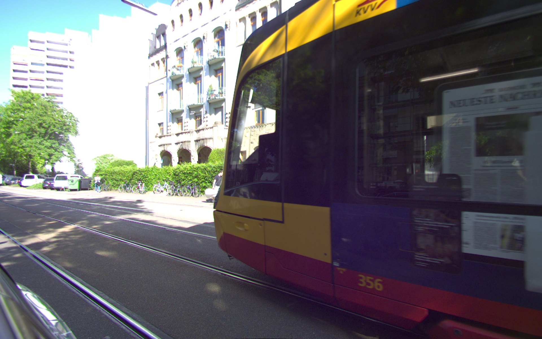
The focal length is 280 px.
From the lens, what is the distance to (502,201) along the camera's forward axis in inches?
69.7

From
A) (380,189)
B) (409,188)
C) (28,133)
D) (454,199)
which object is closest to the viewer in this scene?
(454,199)

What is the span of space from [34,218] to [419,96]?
12715mm

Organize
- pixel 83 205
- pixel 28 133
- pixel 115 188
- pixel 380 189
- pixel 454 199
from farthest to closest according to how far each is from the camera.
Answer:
pixel 28 133 → pixel 115 188 → pixel 83 205 → pixel 380 189 → pixel 454 199

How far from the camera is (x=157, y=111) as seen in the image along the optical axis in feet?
107

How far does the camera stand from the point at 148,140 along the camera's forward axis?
33628 millimetres

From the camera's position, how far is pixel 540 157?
10.7ft

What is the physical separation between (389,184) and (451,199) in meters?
0.44

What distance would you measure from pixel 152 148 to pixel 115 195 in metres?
11.6

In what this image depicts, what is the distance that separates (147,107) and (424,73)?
3597cm

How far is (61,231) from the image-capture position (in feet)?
24.8

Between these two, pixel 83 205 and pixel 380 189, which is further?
pixel 83 205

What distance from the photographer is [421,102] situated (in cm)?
208

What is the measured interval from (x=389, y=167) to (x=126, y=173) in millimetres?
25367

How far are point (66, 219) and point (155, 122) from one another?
80.8 feet

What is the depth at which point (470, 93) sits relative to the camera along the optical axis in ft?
6.43

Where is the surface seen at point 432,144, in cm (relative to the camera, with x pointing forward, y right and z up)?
(202, 119, 17)

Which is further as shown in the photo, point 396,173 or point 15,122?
point 15,122

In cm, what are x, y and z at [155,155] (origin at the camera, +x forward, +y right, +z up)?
(2878, -1138, 130)

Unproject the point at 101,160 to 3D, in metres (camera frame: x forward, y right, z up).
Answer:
(39.49, -23.12, 1.10)

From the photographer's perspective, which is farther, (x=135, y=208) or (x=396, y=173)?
(x=135, y=208)

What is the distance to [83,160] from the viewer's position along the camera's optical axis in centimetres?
5303

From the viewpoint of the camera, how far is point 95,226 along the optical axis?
8.32m
